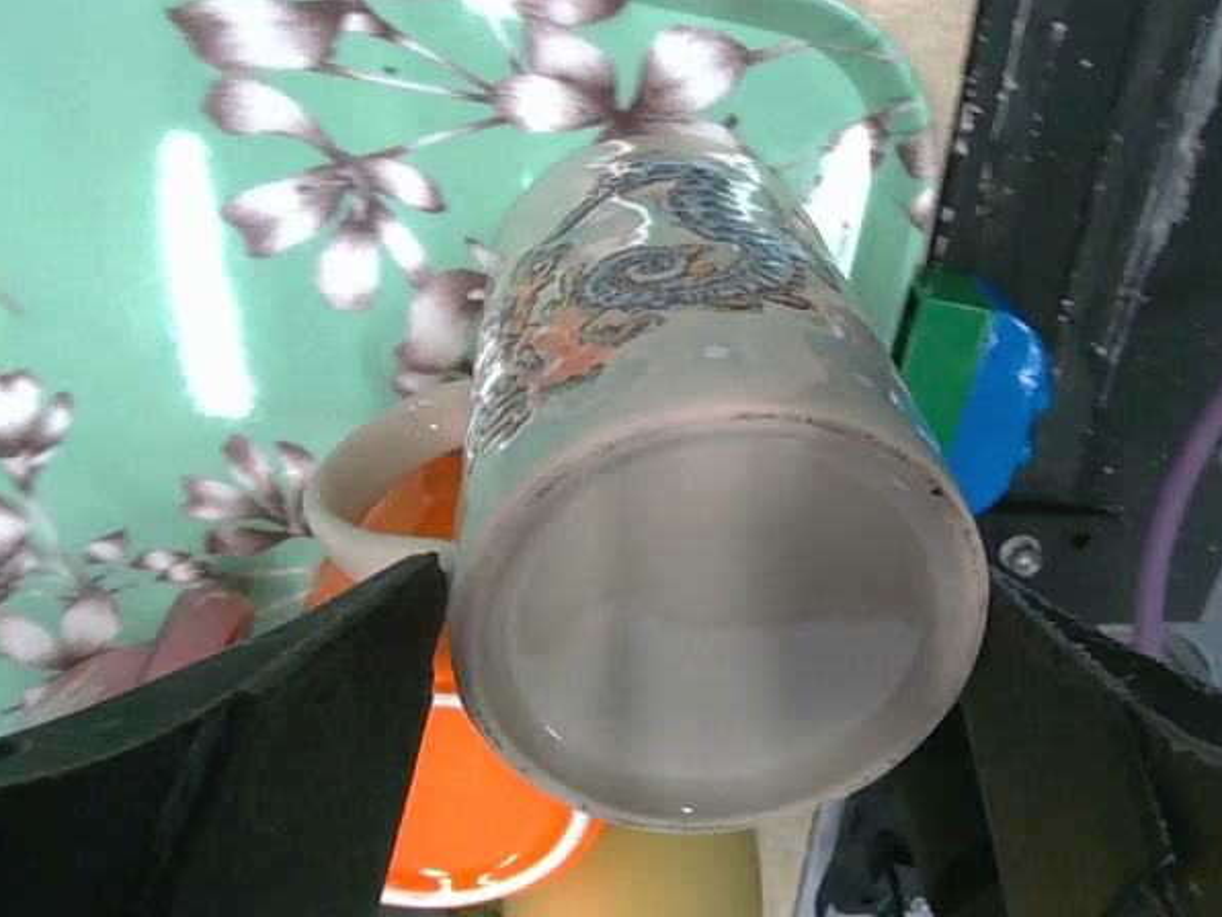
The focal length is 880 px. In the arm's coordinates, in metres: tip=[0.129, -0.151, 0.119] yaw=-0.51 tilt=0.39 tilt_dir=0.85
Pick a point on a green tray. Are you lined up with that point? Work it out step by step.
Green tray: at (220, 128)
Spot straight below the gripper: (696, 577)
Error right in the picture ~ -0.106 m
Error up in the picture ~ 0.060 m
Picture right, in the arm's axes = (cos(yaw), sin(yaw)) = (cos(-0.51), sin(-0.51)) = (0.873, -0.488)
Picture up, in the arm's axes = (-sin(yaw), cos(yaw)) = (0.488, 0.873)
Move = error right * picture right + error up * picture up = -0.106 * (0.873, -0.488) + 0.060 * (0.488, 0.873) = (-0.063, 0.104) m
New position = tip + move = (0.129, -0.151) + (-0.063, 0.104) = (0.066, -0.047) m
Length of the move = sqrt((-0.063)**2 + 0.104**2) = 0.122 m
Lined up (within 0.02 m)? 0.122 >= 0.02, so no
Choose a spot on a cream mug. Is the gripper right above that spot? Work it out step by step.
Cream mug: at (720, 589)
Spot straight below the gripper: (696, 577)
Error right in the picture ~ 0.002 m
Error up in the picture ~ 0.019 m
Picture right, in the arm's axes = (cos(yaw), sin(yaw)) = (cos(-0.51), sin(-0.51)) = (0.873, -0.488)
Picture up, in the arm's axes = (-sin(yaw), cos(yaw)) = (0.488, 0.873)
Move = error right * picture right + error up * picture up = 0.002 * (0.873, -0.488) + 0.019 * (0.488, 0.873) = (0.011, 0.016) m
New position = tip + move = (0.129, -0.151) + (0.011, 0.016) = (0.140, -0.135) m
Length of the move = sqrt(0.011**2 + 0.016**2) = 0.019 m
Lined up (within 0.02 m)? 0.019 < 0.02, so yes
